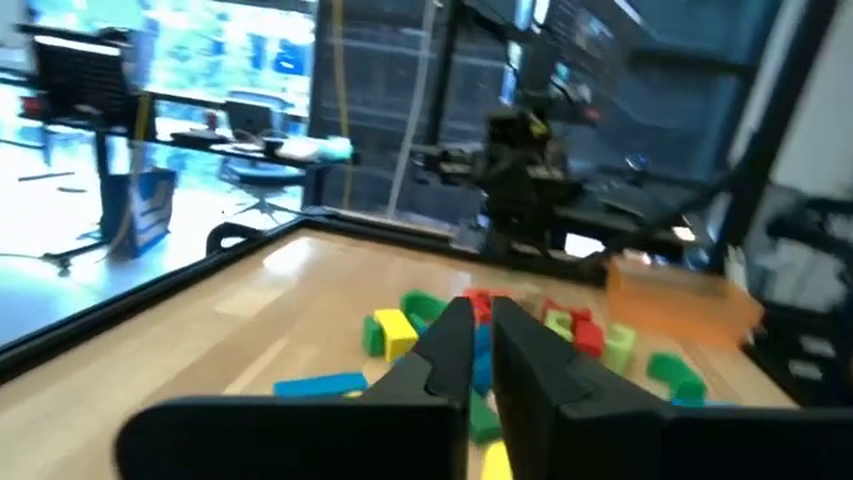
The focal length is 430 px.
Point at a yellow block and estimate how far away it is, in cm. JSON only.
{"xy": [401, 335], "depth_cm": 43.0}
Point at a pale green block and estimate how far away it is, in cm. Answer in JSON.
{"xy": [620, 338], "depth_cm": 51.3}
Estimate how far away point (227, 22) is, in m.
3.101
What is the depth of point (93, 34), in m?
1.990
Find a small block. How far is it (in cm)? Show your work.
Pixel: (329, 386)
Edges: (273, 390), (367, 382)
Size in the image = sqrt((367 - 273)^2 + (390 - 382)^2) = 94 px
Physical size: about 7.7 cm
Distance = focal length * physical size / size in the image = 430 * 7.7 / 94 = 35.2 cm
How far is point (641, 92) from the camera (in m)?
3.030
